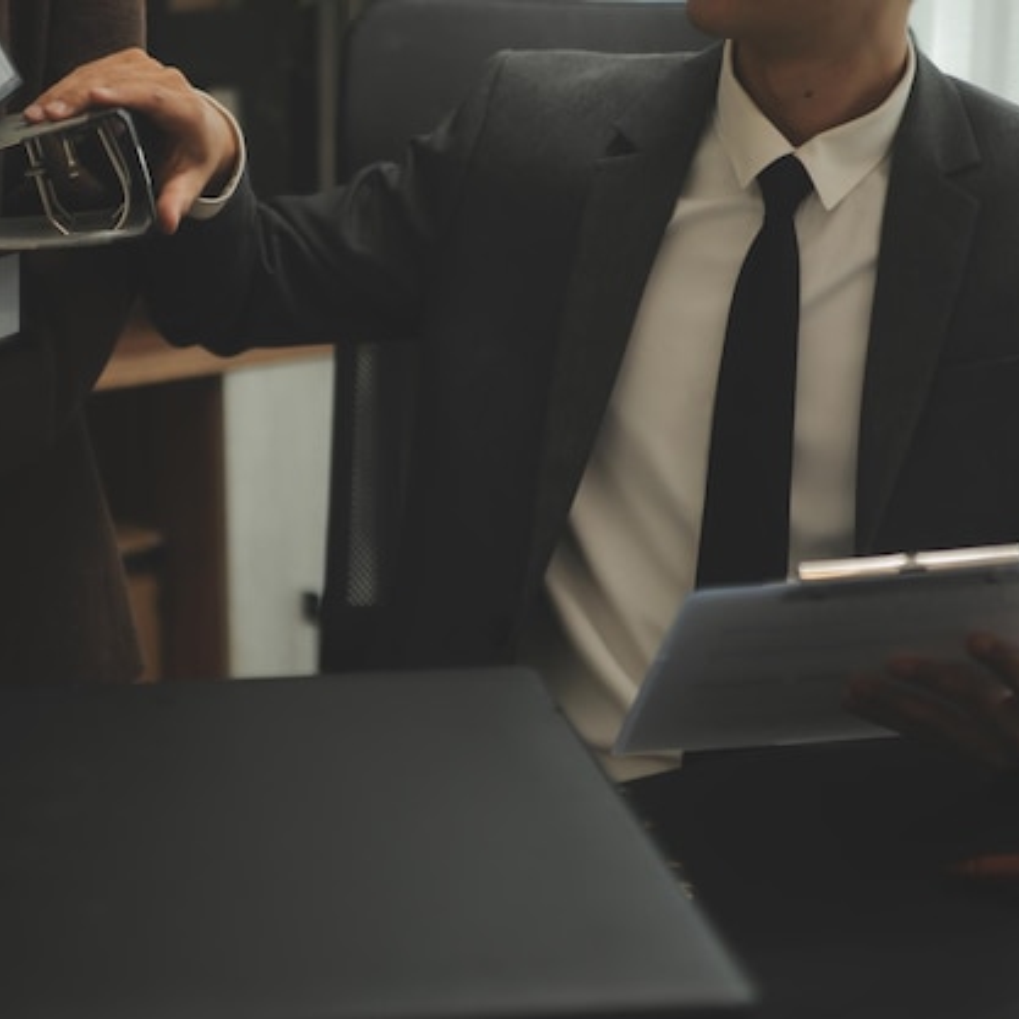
Q: How far are the shirt cuff at (235, 177) and the white dress shirt at (680, 392) from each other?
A. 0.20 metres
B. 0.31 metres
C. 0.48 metres
A: B
Q: How far is the clipboard metal clip from where the picture was taken?
A. 1.41 metres
B. 0.38 metres
C. 0.74 metres
A: A
Q: distance from camera to the black necktie?
A. 1.76 metres
B. 3.44 metres
C. 6.76 metres
A: A
